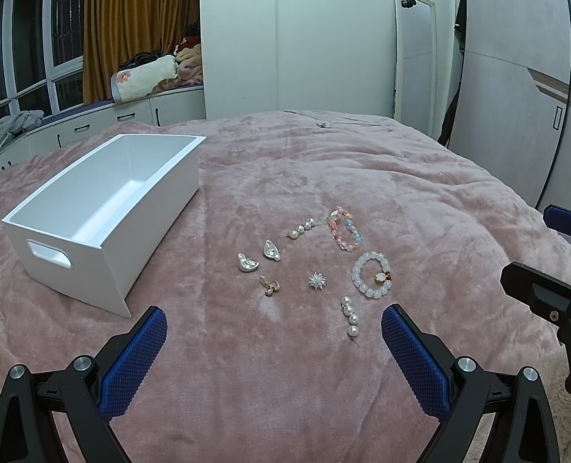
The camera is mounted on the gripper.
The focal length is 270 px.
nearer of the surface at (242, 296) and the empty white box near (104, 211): surface at (242, 296)
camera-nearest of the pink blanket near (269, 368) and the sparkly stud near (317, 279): pink blanket
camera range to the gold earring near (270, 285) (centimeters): 30
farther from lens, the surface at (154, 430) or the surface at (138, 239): surface at (138, 239)
